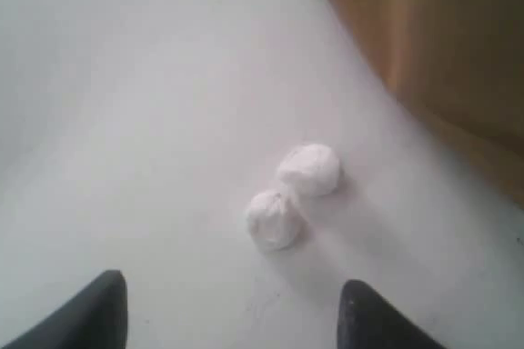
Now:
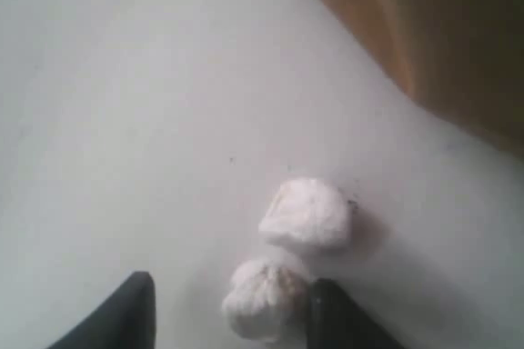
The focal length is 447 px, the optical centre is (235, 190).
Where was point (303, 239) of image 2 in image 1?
[309, 175]
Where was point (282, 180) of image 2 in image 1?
[297, 145]
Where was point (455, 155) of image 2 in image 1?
[411, 149]
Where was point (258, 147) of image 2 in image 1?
[286, 121]
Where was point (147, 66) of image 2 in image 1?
[221, 54]
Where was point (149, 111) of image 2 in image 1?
[215, 83]
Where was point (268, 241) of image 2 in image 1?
[282, 178]
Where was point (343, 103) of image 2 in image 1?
[347, 103]
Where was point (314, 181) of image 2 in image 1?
[320, 144]
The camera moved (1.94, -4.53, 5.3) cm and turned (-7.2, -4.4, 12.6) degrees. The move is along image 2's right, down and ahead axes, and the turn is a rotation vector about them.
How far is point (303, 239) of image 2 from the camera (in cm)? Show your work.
Same point in image 1: (309, 175)
Lens distortion: small
With the camera's turn undone = (309, 175) rotated by (7.2, 4.4, -12.6) degrees = (334, 98)
Disparity in y = 98 − 239 = -141 px
Pixels from centre = 98 − 190 = -92 px
Depth = (focal length × move down − pixels from centre × move ahead) ÷ disparity = (447 × (-4.53) − (-92) × 5.3) ÷ (-141) = (-2024.91 − (-487.6)) ÷ (-141) = -1537.31 ÷ (-141) = 10.9 cm
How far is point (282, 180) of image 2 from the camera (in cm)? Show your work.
Same point in image 1: (297, 145)
Lens distortion: small
With the camera's turn undone = (297, 145) rotated by (7.2, 4.4, -12.6) degrees = (316, 70)
Disparity in y = 70 − 180 = -110 px
Pixels from centre = 70 − 190 = -120 px
Depth = (focal length × move down − pixels from centre × move ahead) ÷ disparity = (447 × (-4.53) − (-120) × 5.3) ÷ (-110) = (-2024.91 − (-636)) ÷ (-110) = -1388.91 ÷ (-110) = 12.6 cm
